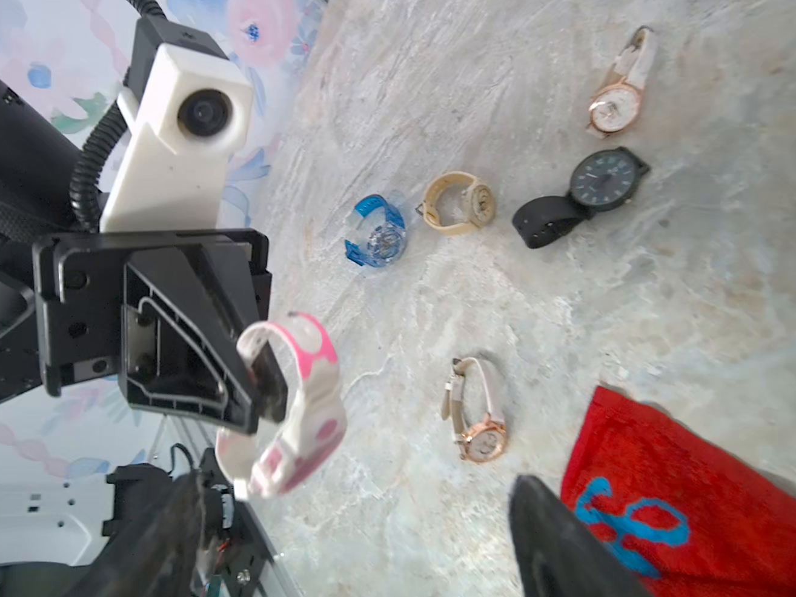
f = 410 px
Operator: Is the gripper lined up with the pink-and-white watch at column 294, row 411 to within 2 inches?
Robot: yes
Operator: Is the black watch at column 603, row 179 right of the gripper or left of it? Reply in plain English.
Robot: Right, judging by the image.
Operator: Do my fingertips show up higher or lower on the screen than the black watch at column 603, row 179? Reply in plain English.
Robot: In the image, the fingertips appear lower than the black watch at column 603, row 179.
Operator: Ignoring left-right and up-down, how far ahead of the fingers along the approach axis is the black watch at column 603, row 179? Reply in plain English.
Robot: The black watch at column 603, row 179 is 8.1 inches ahead.
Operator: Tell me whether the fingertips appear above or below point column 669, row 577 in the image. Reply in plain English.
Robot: In the image, the fingertips are above point column 669, row 577.
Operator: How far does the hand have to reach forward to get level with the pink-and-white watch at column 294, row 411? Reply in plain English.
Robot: I'd say 0.9 inches.
